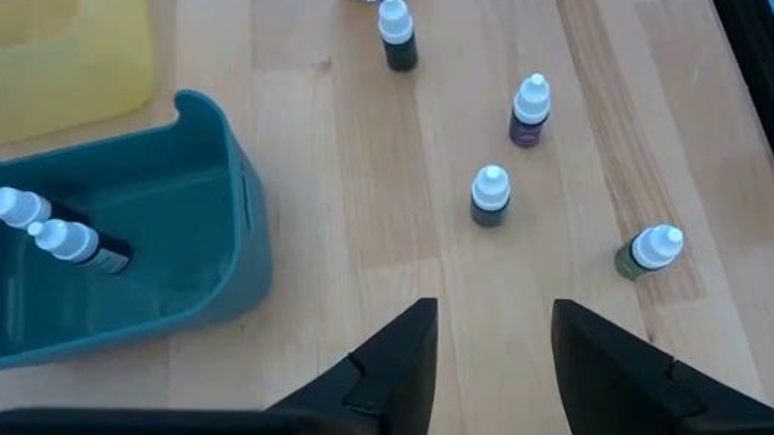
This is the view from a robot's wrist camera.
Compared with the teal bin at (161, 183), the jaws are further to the right in the image.
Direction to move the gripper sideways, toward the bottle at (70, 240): left.
